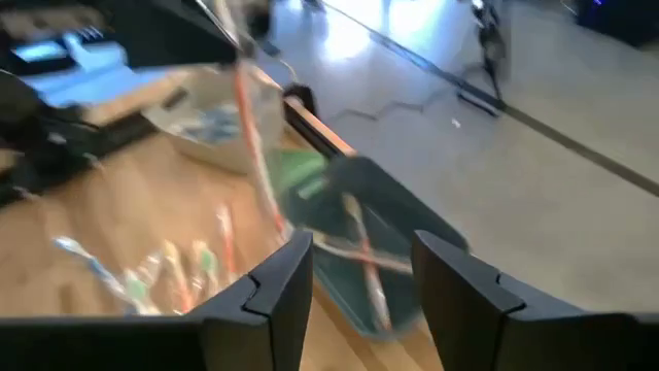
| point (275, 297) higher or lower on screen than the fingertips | lower |
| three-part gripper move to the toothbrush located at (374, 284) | 0.033 m to the right / 0.184 m down / 0.220 m forward |
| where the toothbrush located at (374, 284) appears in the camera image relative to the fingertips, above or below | below |
